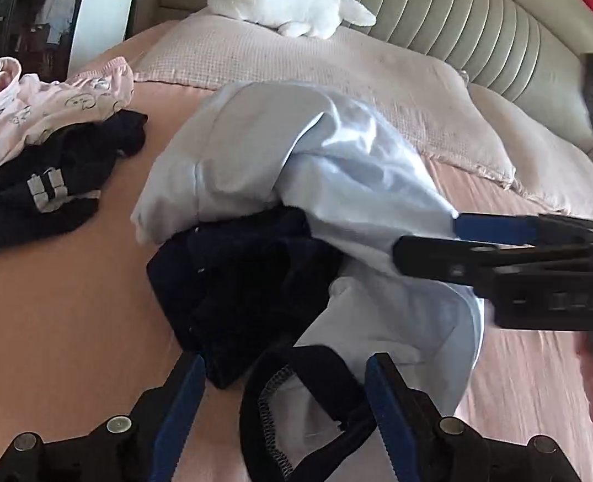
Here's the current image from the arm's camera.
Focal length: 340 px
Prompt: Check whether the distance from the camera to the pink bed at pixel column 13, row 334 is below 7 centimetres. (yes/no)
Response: No.

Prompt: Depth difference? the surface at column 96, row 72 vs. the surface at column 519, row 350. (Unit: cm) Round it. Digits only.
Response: 8

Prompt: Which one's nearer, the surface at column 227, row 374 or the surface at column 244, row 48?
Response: surface at column 227, row 374

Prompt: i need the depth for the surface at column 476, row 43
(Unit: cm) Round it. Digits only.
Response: 67

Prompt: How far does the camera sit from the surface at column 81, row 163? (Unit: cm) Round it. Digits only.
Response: 22

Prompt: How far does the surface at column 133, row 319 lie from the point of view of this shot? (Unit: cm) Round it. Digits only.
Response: 19

